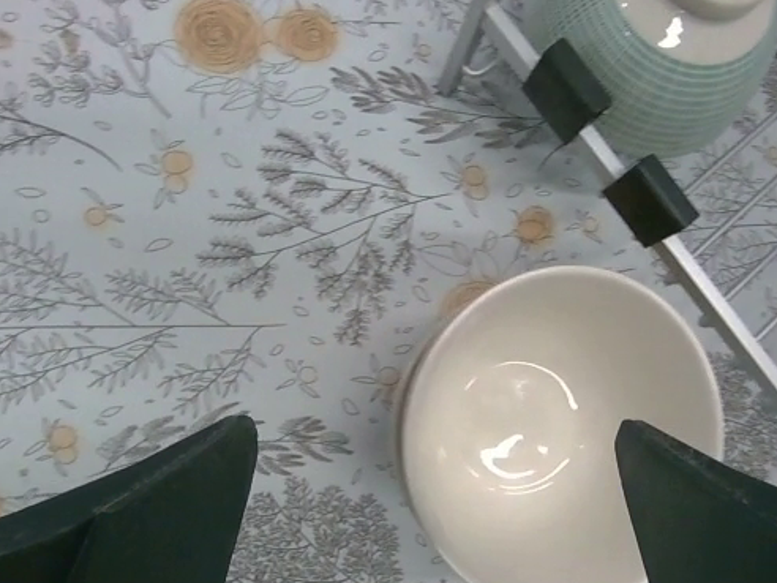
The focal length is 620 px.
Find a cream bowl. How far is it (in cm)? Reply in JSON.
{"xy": [556, 432], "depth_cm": 26.5}
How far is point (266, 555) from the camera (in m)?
0.27
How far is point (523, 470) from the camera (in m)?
0.26
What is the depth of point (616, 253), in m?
0.31
